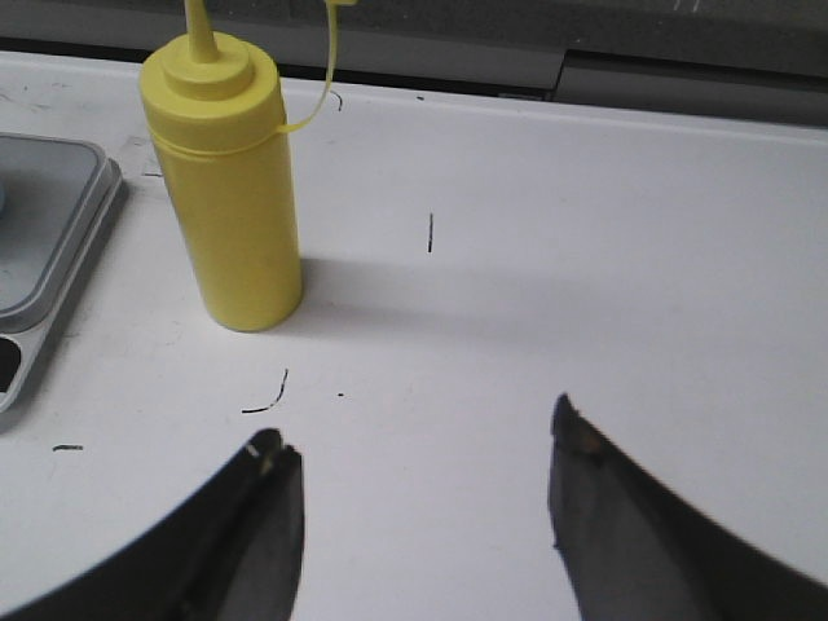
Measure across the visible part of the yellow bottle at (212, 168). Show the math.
Real size ≈ 6.0 cm
Opposite edges: (165, 183), (288, 145)
Apparent size = √((288 − 165)² + (183 − 145)²) = 129 px
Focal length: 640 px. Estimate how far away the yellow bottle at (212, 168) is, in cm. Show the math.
Distance = focal length × real size / apparent size = 640 × 6.0 / 129 = 29.8 cm
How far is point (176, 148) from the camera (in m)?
0.28
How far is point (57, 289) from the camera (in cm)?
37.5
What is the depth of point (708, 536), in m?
0.07
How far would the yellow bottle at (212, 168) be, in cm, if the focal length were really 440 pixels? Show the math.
Distance = focal length × real size / apparent size = 440 × 6.0 / 129 = 20.5 cm
